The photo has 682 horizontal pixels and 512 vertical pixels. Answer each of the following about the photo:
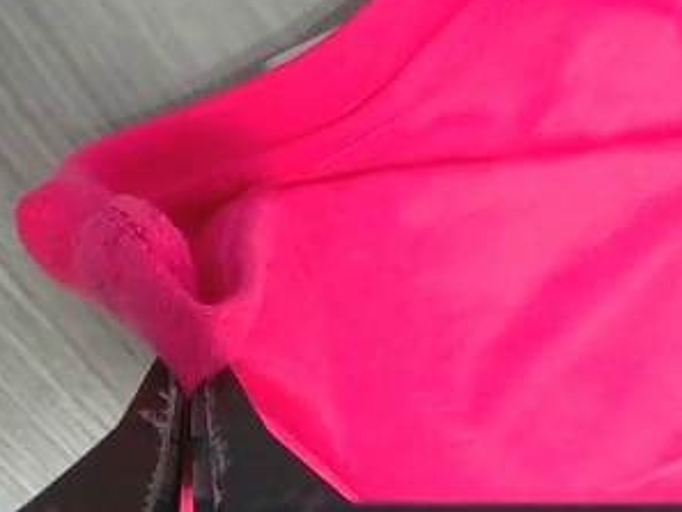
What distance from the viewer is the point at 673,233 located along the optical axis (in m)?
0.263

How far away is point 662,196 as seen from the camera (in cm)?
25.8

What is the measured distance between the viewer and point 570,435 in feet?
0.873

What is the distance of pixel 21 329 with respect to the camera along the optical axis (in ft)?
0.638

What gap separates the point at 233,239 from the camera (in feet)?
0.669

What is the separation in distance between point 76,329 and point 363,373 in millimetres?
75

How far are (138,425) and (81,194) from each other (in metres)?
0.093

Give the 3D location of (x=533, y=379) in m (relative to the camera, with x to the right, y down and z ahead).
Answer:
(0.052, 0.034, 0.255)

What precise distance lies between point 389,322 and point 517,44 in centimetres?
7.5

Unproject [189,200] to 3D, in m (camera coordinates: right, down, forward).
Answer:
(-0.035, -0.013, 0.203)

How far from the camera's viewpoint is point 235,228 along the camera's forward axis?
0.205 m

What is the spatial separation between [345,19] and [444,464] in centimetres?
12.1

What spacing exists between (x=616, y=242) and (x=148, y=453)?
186 millimetres

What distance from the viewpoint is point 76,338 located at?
0.657 ft

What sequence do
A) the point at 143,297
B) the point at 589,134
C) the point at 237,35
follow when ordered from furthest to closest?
the point at 589,134 > the point at 237,35 > the point at 143,297

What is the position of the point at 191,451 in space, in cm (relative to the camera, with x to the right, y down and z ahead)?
(-1.7, 2.3, 10.4)

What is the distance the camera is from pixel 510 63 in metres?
0.228

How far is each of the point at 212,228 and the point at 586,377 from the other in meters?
0.120

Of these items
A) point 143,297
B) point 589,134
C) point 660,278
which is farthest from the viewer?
point 660,278

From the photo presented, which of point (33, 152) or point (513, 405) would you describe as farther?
point (513, 405)

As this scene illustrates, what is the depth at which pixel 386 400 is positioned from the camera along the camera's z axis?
238 millimetres

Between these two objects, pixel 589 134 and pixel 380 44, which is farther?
pixel 589 134

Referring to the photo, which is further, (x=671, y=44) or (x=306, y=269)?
(x=671, y=44)
